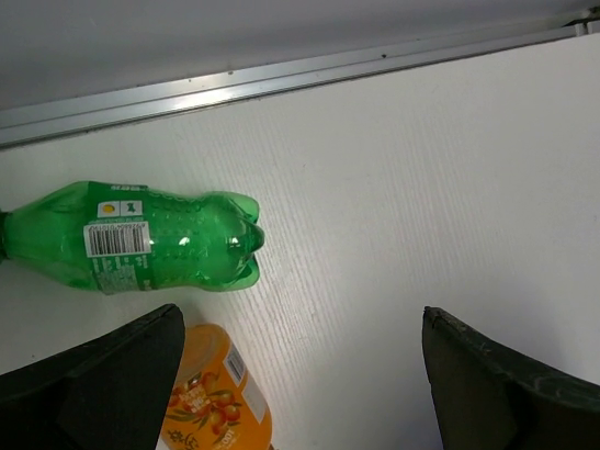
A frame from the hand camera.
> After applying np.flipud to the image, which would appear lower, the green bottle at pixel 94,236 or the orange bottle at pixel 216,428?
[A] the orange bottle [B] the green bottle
[B]
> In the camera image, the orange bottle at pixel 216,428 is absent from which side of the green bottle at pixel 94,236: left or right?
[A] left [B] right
[A]
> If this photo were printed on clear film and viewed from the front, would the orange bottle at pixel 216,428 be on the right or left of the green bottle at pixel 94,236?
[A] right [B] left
[A]
